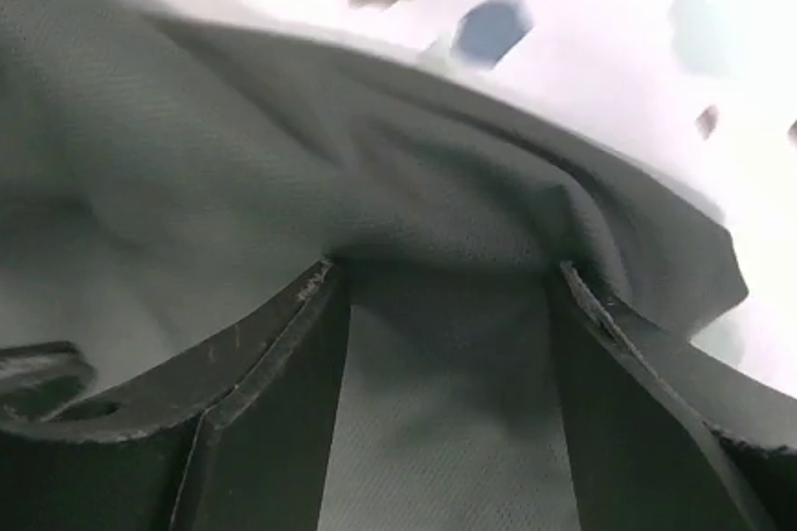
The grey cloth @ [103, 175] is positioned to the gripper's left.
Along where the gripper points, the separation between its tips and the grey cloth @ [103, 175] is 0.023 meters.
